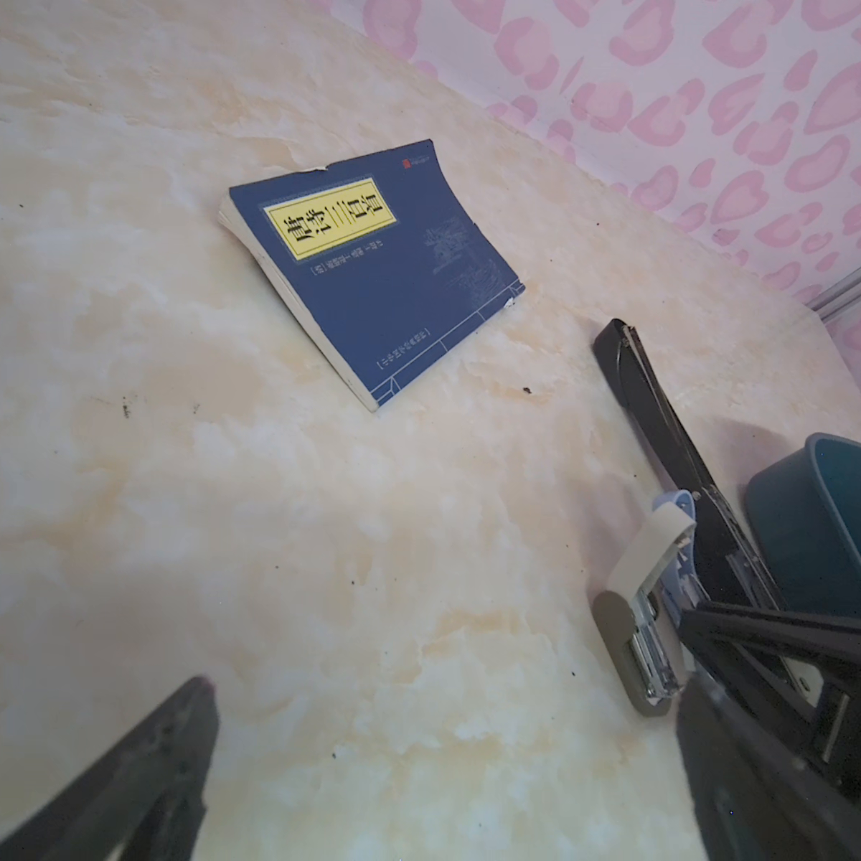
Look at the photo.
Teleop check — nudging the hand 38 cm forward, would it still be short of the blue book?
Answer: no
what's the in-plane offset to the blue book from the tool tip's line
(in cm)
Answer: left 3.7 cm / up 4.2 cm
